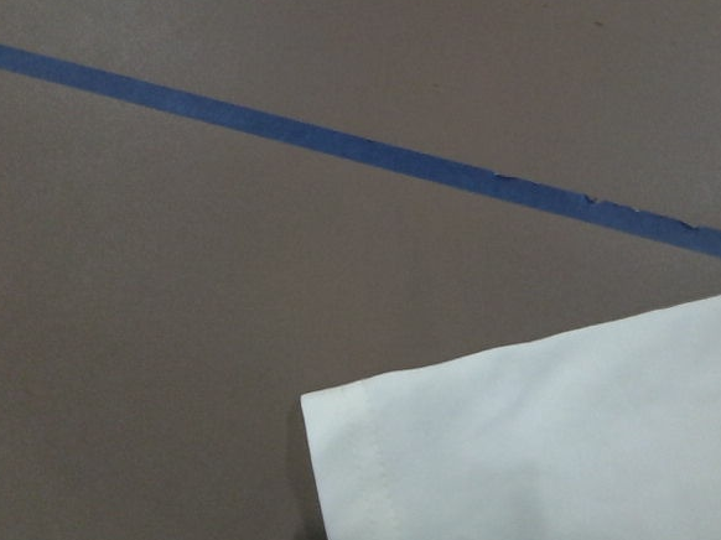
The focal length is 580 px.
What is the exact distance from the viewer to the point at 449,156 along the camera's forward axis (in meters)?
0.199

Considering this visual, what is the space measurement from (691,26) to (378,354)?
0.580 feet

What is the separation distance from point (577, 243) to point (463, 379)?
0.197 feet

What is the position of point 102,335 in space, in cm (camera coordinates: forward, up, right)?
(17.7, -2.0, -7.9)

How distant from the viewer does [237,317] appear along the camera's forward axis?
17.9 cm

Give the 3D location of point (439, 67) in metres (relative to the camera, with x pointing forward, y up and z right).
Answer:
(0.212, 0.075, 0.029)

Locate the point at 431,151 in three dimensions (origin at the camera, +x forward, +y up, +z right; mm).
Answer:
(200, 41, 25)

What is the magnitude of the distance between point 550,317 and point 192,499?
4.64 inches

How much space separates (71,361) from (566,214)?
16.3 cm

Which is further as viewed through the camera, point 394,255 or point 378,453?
point 394,255

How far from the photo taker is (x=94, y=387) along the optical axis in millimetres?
172

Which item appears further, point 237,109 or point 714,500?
point 237,109

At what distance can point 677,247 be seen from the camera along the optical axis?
0.187 meters

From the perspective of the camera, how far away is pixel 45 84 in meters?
0.209

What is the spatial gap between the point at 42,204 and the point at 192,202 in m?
0.050

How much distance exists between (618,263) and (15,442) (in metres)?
0.191

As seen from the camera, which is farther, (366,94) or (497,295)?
(366,94)

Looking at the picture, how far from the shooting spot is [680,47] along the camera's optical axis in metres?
0.216

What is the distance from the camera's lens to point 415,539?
156mm

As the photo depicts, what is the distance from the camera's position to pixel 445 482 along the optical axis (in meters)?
0.161

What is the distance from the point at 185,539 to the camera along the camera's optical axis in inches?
6.22
